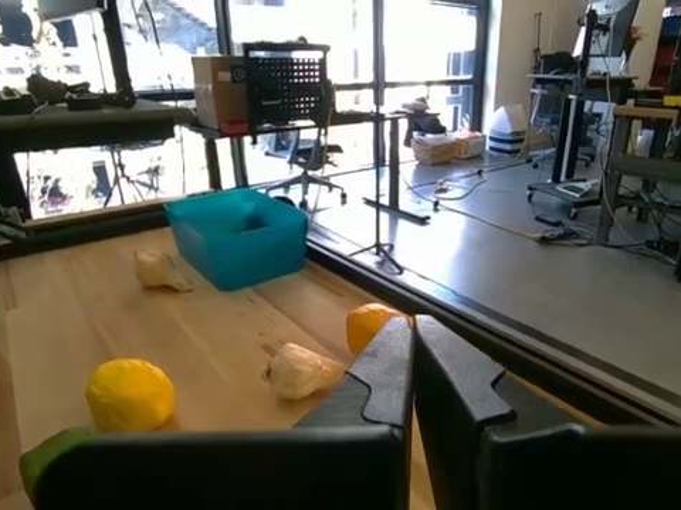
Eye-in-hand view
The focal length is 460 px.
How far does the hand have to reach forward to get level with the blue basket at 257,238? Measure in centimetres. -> 37.5 cm
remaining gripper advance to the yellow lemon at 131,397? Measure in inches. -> 5.8 in
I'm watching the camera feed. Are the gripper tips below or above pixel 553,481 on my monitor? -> Above
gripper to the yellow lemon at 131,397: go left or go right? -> Left
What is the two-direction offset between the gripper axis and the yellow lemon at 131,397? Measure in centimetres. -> Left: 16.9 cm, down: 13.5 cm
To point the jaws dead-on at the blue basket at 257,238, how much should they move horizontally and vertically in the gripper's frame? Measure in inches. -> Left: 5.4 in, down: 4.0 in
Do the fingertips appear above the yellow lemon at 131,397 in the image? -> Yes
